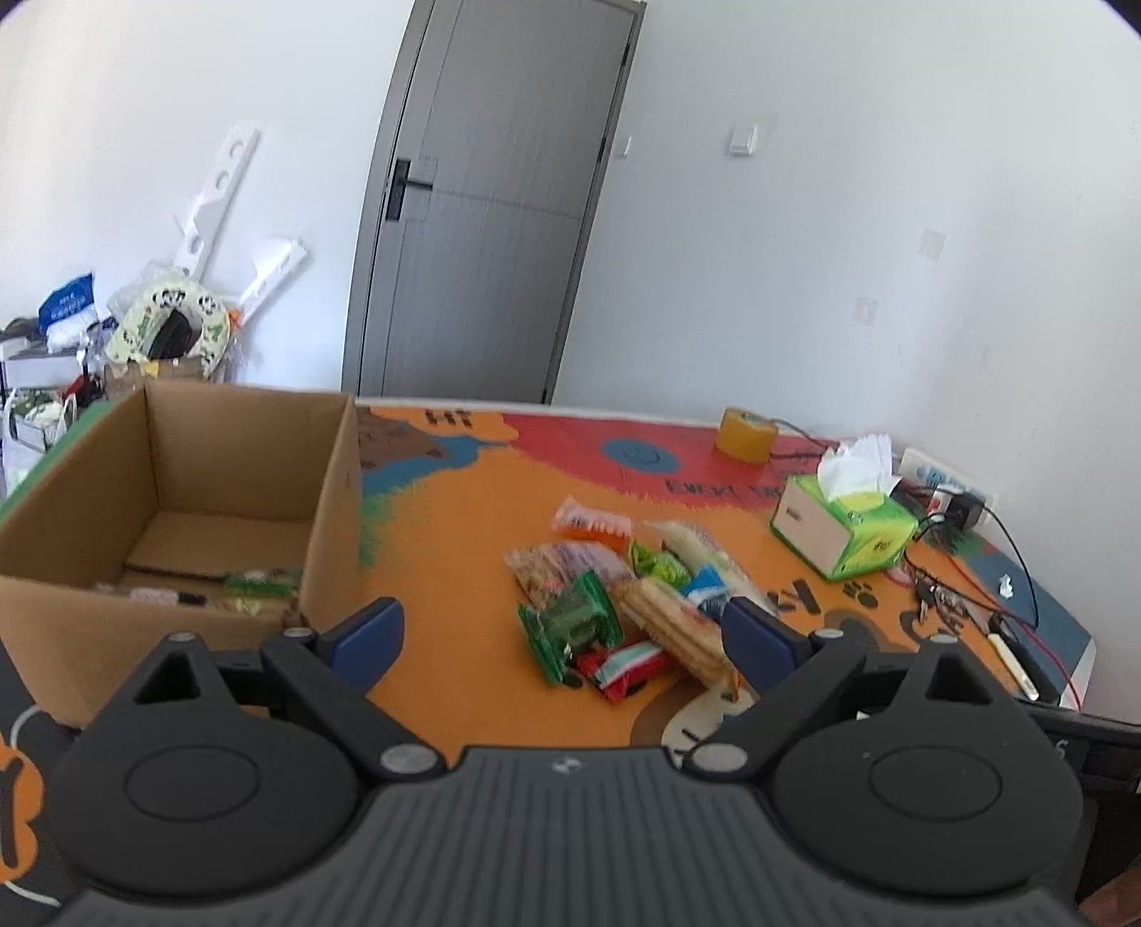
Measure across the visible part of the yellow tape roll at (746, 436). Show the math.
True span ≈ 7.4 cm
Edge pixels: (719, 427), (771, 446)
Span in the image = √((771 - 719)² + (446 - 427)²) = 55 px
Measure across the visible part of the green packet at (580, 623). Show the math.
True span ≈ 5.1 cm
Edge pixels: (531, 647), (612, 608)
Span in the image = √((612 - 531)² + (647 - 608)²) = 90 px
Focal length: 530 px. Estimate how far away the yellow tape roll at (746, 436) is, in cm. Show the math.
Depth = focal length × true span / span in the image = 530 × 7.4 / 55 = 71.3 cm
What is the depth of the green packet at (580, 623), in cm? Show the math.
Depth = focal length × true span / span in the image = 530 × 5.1 / 90 = 30.0 cm
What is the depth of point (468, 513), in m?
0.416
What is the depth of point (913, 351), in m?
0.799
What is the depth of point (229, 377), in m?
1.582
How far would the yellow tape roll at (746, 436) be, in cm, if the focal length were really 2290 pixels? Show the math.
Depth = focal length × true span / span in the image = 2290 × 7.4 / 55 = 308.1 cm
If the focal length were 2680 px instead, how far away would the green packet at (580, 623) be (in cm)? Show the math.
Depth = focal length × true span / span in the image = 2680 × 5.1 / 90 = 151.9 cm
